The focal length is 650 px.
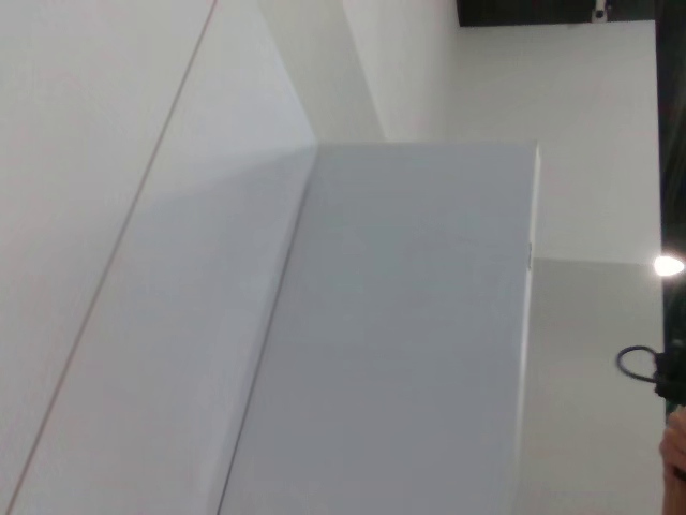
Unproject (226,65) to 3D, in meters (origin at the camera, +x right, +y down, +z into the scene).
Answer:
(-0.135, -0.241, 0.814)

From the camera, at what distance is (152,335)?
0.699m

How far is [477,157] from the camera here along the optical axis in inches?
41.94

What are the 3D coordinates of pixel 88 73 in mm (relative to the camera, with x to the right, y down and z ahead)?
(-219, -166, 585)

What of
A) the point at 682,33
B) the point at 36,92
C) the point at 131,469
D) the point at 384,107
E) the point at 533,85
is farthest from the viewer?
the point at 682,33

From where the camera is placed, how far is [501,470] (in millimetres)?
830

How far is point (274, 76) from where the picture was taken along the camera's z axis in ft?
3.087

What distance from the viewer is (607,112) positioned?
2233mm

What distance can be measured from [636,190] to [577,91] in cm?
45.2

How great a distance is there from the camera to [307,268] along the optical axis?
1.008m

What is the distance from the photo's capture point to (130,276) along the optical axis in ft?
2.155

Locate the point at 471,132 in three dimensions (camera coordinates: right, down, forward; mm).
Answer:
(472, -447, 2288)

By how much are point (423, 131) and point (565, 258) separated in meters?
0.602

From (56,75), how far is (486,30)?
224.3 cm

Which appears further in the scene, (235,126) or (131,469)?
(235,126)

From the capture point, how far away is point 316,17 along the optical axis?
49.61 inches

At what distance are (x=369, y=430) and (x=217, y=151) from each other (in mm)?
416

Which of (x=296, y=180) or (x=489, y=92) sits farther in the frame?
(x=489, y=92)

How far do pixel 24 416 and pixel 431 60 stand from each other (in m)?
1.903

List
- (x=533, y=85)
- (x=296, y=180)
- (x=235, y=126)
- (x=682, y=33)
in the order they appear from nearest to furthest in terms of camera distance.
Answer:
(x=235, y=126)
(x=296, y=180)
(x=533, y=85)
(x=682, y=33)

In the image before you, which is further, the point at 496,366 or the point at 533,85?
the point at 533,85

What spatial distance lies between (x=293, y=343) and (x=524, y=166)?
18.18 inches

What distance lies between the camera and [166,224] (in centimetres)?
71.0
